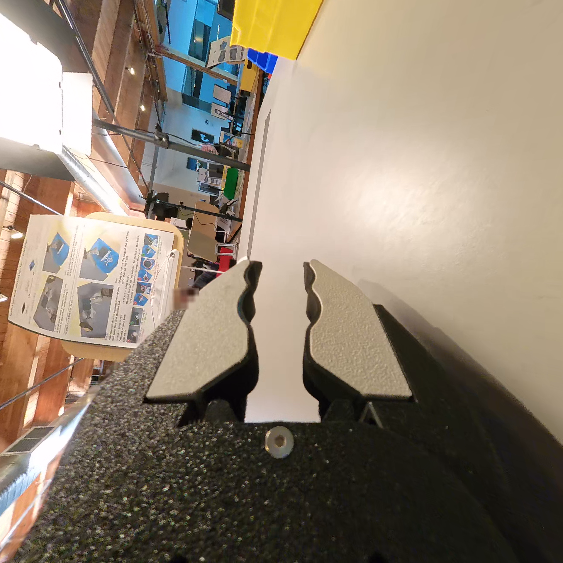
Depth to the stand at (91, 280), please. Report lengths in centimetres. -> About 54.4 cm
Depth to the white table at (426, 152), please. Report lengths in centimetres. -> About 11.8 cm
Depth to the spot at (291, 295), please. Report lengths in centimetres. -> About 25.5 cm
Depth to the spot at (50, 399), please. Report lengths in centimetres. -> About 427.4 cm
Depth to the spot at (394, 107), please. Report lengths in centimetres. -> About 14.5 cm
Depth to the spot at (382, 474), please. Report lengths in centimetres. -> About 4.5 cm
